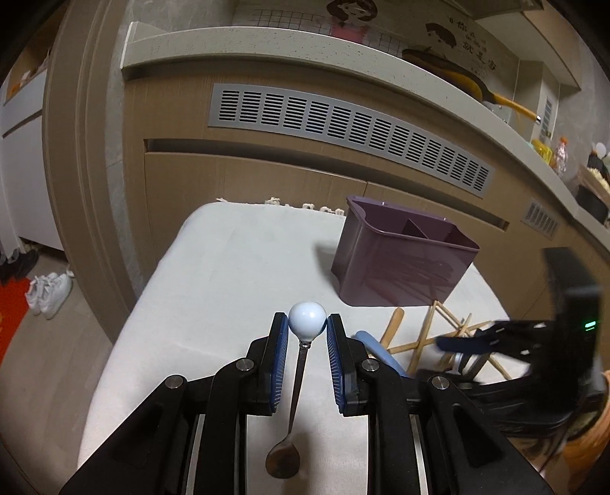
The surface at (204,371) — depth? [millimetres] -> 171 millimetres
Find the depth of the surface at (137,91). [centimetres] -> 26.9 centimetres
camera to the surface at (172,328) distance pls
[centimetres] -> 19.4 centimetres
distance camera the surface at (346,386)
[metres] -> 0.072 metres
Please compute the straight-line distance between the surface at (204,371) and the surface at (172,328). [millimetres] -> 57 millimetres
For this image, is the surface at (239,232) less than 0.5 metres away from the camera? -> yes
